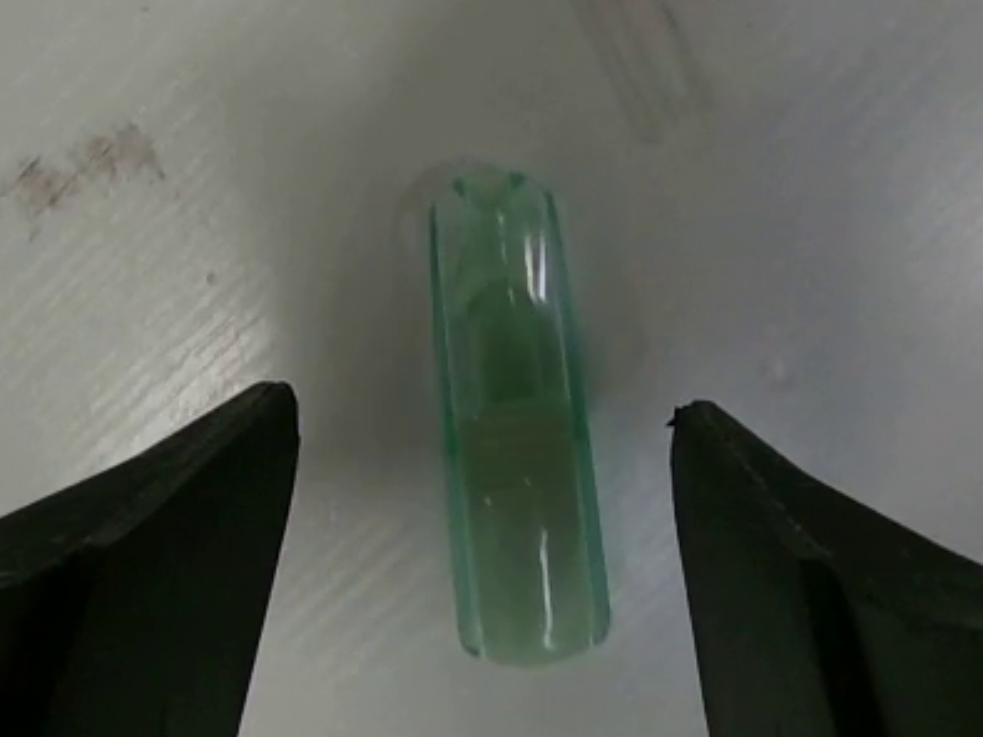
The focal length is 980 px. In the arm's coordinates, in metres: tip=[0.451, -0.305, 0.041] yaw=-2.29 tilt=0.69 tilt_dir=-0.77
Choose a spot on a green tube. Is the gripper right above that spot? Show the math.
Green tube: at (518, 422)
Spot straight below the gripper: (478, 392)
Gap right in the image ~ 0.007 m
Gap up in the image ~ -0.005 m
Image right, in the arm's axes = (cos(yaw), sin(yaw)) = (cos(-2.29), sin(-2.29)) = (-0.659, -0.752)
Image up, in the arm's axes = (-sin(yaw), cos(yaw)) = (0.752, -0.659)
Move = gap right * image right + gap up * image up = 0.007 * (-0.659, -0.752) + (-0.005) * (0.752, -0.659) = (-0.008, -0.002) m
Goal = tip + move = (0.451, -0.305) + (-0.008, -0.002) = (0.443, -0.307) m
Distance to move = sqrt((-0.008)**2 + (-0.002)**2) = 0.008 m
Lined up (within 0.02 m)? 0.008 < 0.02, so yes
